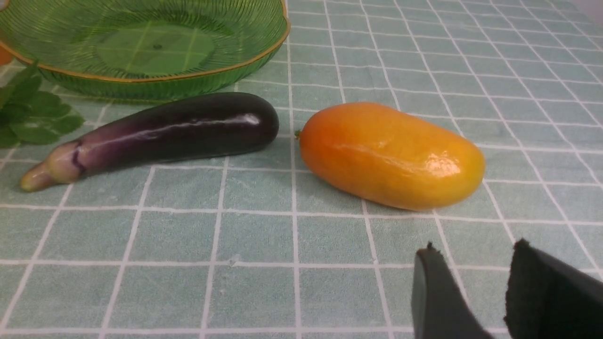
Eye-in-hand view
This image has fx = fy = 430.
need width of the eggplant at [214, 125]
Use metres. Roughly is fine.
0.04 metres
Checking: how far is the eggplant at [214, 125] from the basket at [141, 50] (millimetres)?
176 millimetres
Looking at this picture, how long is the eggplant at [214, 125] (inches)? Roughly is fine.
6 inches
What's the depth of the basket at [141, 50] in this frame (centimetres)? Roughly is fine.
41 centimetres
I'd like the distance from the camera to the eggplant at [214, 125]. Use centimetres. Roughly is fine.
29 centimetres
